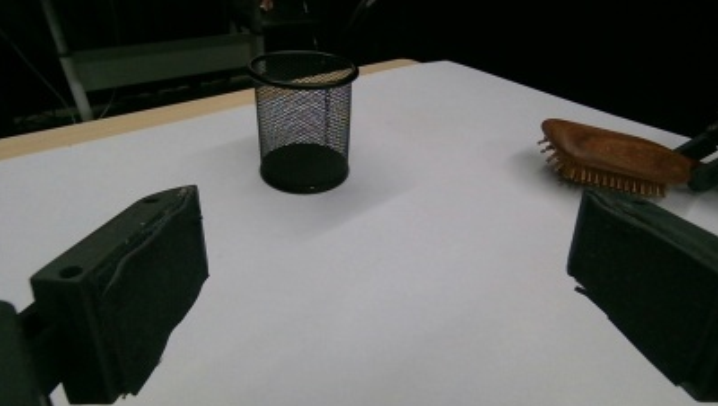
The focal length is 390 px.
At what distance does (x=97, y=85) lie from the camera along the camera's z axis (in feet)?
4.838

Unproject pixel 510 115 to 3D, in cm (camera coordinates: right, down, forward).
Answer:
(20.2, -11.6, 51.5)

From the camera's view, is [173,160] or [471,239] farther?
[173,160]

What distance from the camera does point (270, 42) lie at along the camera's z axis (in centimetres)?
198.0

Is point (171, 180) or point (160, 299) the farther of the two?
point (171, 180)

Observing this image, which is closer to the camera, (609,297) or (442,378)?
(609,297)

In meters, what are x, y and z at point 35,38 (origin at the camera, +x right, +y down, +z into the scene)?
(-1.168, -0.593, 1.402)

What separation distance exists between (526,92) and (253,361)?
566mm

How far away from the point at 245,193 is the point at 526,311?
238 mm

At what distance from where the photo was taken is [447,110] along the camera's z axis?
516mm

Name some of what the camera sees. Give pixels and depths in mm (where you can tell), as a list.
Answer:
- hairbrush (612, 151): 354 mm
- mesh cup (302, 121)

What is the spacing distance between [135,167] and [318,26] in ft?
6.292

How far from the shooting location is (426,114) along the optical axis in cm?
50.0

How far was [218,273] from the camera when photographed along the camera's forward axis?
260mm

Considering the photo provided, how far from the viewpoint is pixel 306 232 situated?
0.300 metres

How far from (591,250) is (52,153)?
44.6 centimetres

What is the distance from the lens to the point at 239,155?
15.22 inches

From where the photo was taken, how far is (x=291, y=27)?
1.976 m
